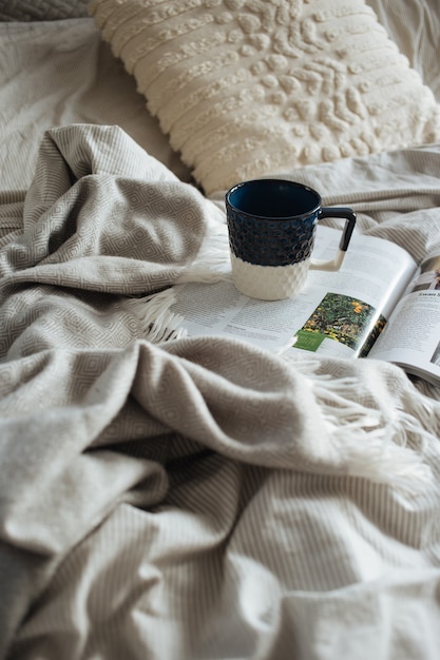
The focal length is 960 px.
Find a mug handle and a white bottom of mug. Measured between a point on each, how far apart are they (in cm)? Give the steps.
Mug handle: at (343, 240), depth ≈ 88.0 cm
White bottom of mug: at (269, 278), depth ≈ 85.9 cm
Gap across the image ≈ 7.7 cm
Depth gap = 88.0 - 85.9 = 2.1 cm
Distance = √(gap across the image² + depth gap²) = √(7.7² + 2.1²) = 8.0 cm
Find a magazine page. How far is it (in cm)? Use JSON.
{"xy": [314, 308], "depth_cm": 86.0}
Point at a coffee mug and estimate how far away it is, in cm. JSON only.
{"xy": [278, 236], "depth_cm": 83.0}
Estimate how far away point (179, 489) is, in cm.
67.8
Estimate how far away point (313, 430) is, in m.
0.67
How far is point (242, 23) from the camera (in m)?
1.11
